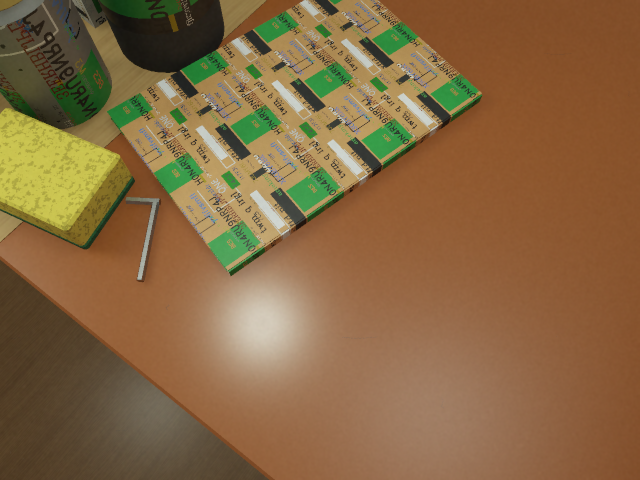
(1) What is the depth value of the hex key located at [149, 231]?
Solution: About 356 mm from the camera.
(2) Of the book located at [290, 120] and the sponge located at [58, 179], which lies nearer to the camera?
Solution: That would be the sponge.
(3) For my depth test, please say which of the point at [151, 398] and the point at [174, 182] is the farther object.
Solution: The point at [151, 398], by depth.
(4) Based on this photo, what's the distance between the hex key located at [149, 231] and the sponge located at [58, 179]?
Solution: About 65 mm.
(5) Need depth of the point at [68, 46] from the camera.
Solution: Somewhere near 338 mm.
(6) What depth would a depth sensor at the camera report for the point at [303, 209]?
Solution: Approximately 358 mm.
